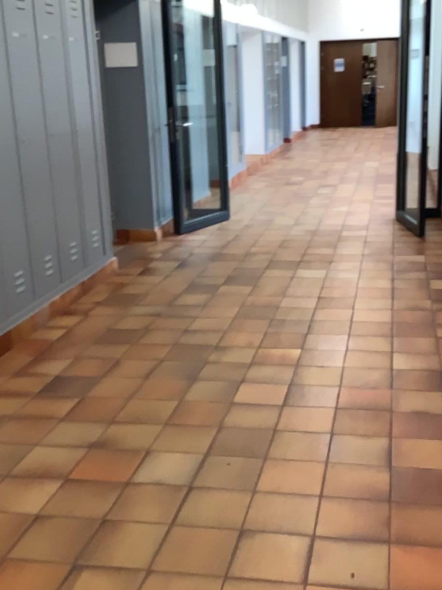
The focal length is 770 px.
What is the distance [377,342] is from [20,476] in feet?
7.01

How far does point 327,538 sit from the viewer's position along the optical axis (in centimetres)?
260

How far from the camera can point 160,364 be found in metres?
4.18

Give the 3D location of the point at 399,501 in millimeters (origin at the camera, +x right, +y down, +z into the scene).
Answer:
(638, 739, 2783)

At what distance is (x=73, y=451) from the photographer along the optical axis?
3263mm

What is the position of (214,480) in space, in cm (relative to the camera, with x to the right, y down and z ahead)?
(-2, 71, 299)

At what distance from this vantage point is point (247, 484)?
296cm

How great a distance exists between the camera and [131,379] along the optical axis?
400 centimetres

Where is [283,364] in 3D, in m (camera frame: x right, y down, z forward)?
(0.33, 0.37, 4.11)

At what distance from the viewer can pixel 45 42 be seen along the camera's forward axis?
4784mm

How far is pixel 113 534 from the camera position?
267 centimetres

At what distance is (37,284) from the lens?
4932 mm

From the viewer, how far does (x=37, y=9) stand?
469 cm
